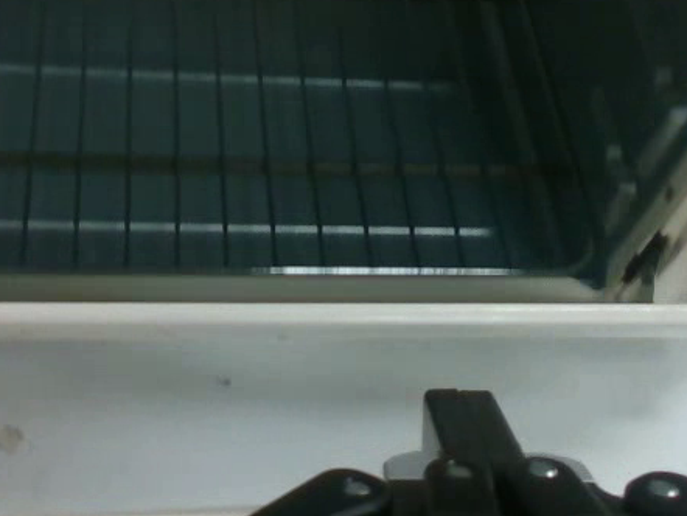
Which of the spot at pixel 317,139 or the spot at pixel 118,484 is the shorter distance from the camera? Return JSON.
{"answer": "spot at pixel 118,484"}
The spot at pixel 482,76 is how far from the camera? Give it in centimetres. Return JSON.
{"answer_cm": 58.0}
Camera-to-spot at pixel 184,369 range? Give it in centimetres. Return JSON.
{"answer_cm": 46.5}
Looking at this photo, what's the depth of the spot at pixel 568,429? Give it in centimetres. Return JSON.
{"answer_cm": 47.1}
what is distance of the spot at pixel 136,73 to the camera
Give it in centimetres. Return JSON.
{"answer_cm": 54.4}
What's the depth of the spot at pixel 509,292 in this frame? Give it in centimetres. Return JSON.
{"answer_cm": 45.5}
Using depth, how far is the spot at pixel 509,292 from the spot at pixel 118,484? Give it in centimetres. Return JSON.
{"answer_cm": 20.4}
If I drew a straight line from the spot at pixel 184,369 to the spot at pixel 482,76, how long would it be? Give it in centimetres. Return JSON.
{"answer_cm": 26.0}
